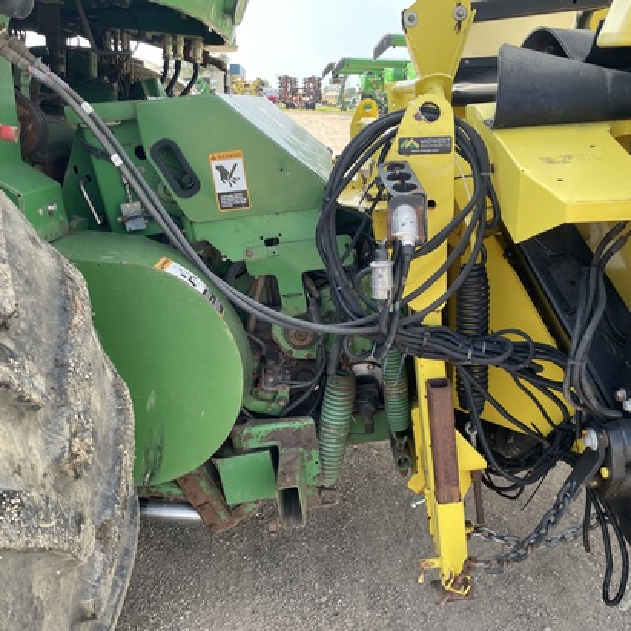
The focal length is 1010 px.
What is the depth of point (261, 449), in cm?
249.9
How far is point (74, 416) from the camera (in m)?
1.670
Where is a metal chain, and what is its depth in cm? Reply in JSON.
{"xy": [530, 539], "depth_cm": 227.7}
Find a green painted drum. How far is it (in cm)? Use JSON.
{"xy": [165, 349], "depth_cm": 217.4}
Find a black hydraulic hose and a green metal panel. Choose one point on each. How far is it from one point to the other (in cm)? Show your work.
Black hydraulic hose: pixel (166, 218), depth ~ 220.3 cm
Green metal panel: pixel (264, 172), depth ~ 233.7 cm
Offset across the image ~ 23.8 cm
Depth offset = 233.7 - 220.3 = 13.4 cm
Distance = sqrt(offset across the image**2 + depth offset**2) = sqrt(23.8**2 + 13.4**2) = 27.3 cm
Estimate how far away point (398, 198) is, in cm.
203.8
